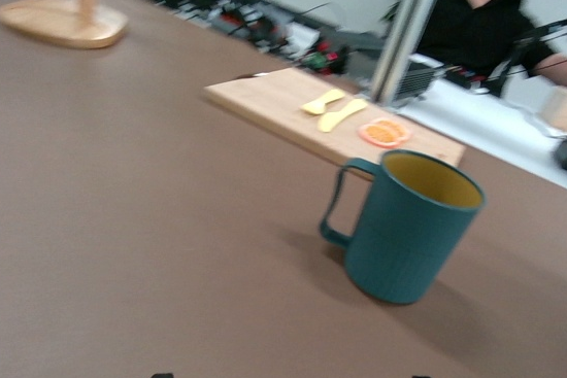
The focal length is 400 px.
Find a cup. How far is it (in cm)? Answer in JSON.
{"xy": [421, 206], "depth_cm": 26.2}
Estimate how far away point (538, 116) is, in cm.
117.7
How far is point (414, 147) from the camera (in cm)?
56.8
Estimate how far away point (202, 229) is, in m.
0.320
